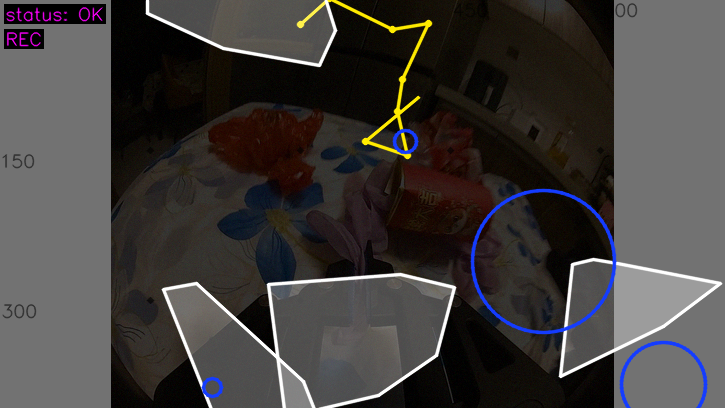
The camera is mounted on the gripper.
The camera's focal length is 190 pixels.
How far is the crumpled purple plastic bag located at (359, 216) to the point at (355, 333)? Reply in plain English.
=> They're about 0.074 m apart.
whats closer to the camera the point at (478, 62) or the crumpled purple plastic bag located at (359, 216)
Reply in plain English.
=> The crumpled purple plastic bag located at (359, 216) is in front.
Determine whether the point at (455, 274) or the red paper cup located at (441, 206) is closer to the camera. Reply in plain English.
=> Going with the red paper cup located at (441, 206).
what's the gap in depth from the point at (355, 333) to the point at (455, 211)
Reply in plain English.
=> 0.026 m, approximately.
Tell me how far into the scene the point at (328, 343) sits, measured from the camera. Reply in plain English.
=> Close to 0.086 m.
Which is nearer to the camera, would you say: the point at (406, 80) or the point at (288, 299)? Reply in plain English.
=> Going with the point at (288, 299).
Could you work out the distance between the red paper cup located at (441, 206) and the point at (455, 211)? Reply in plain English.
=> About 0.012 m.
